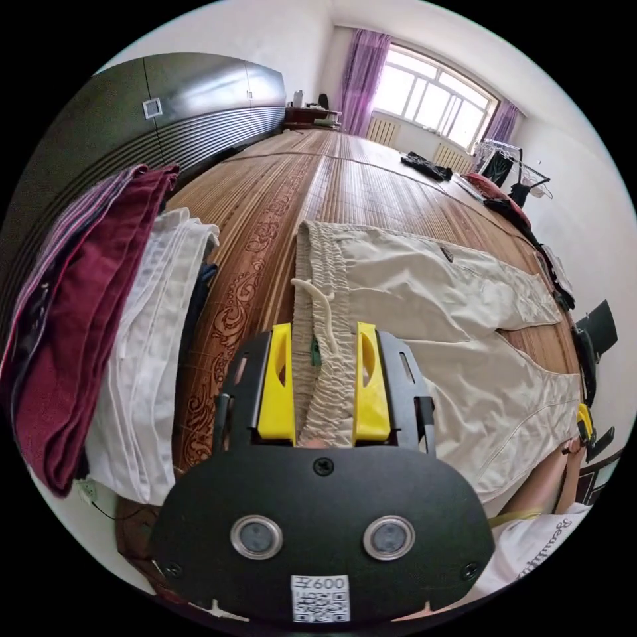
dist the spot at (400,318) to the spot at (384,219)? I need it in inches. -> 15.7
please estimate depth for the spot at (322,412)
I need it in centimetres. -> 25.9
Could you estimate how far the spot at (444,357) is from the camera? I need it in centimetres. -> 32.9
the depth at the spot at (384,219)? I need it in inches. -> 22.0
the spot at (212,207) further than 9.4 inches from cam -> Yep.
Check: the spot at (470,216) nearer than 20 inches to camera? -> Nope.
